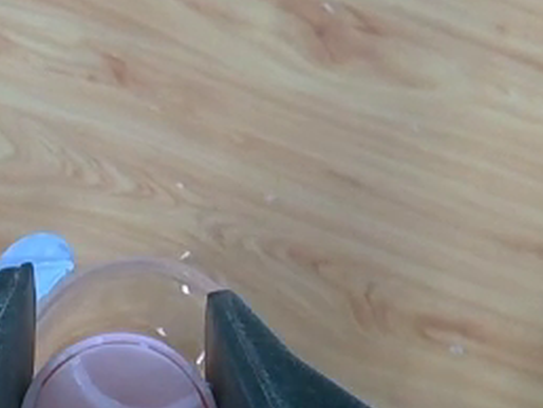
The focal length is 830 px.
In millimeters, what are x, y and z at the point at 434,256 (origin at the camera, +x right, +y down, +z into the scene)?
(113, 37, 614)

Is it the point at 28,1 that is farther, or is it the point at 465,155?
the point at 465,155

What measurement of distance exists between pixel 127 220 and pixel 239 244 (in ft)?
0.262

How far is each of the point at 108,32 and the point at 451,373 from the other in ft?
1.124

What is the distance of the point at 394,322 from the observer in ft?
1.951

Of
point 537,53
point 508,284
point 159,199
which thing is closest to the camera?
point 159,199

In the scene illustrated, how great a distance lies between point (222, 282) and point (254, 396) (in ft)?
1.578

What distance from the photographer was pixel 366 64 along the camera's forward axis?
0.642 metres

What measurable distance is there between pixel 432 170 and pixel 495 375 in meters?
0.150

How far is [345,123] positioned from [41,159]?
0.735 ft

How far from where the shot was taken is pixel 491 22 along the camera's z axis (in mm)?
674

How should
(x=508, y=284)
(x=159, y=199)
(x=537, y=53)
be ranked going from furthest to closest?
(x=537, y=53), (x=508, y=284), (x=159, y=199)

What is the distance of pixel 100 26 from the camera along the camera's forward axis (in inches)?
23.70

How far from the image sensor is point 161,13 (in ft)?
2.019

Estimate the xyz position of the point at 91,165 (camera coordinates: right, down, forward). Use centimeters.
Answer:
(-12.7, -2.7, 57.4)

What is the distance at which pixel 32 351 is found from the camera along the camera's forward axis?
0.129m

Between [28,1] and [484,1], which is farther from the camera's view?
[484,1]

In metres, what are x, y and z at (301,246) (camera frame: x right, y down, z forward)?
(0.019, 0.030, 0.594)

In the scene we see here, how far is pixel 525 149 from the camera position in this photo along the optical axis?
0.652 meters

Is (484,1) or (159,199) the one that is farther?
(484,1)

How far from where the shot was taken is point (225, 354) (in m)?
0.117

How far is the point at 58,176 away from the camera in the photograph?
56.6cm

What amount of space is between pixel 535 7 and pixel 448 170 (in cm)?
15.9
